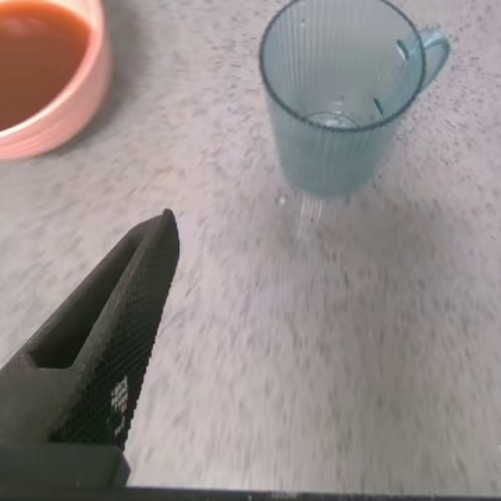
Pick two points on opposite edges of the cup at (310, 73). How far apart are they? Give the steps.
Real size ≈ 8.0 cm
Endpoints: (262, 42), (395, 127)
Apparent size = √((395 − 262)² + (127 − 42)²) = 158 px
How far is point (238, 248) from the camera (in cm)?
30.6
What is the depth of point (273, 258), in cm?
30.5
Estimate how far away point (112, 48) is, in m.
0.345
